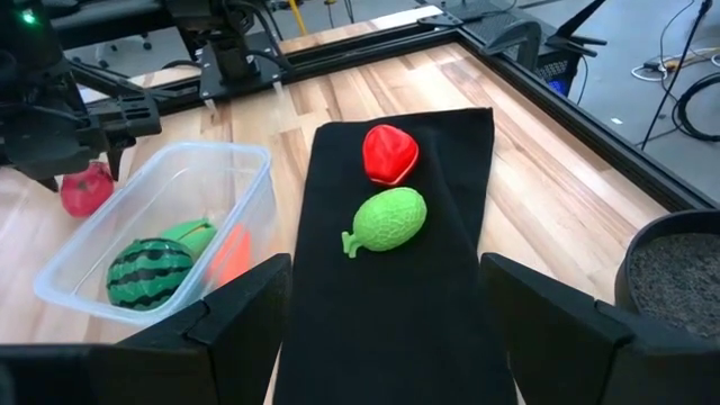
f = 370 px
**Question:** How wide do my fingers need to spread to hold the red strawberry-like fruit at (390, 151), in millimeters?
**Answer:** Somewhere near 55mm.

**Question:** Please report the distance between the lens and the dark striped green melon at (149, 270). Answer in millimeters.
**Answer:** Roughly 253mm.

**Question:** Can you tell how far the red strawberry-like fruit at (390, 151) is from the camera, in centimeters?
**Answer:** It's 36.6cm away.

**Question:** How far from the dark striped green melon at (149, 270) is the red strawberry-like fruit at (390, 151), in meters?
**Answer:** Somewhere around 0.233m.

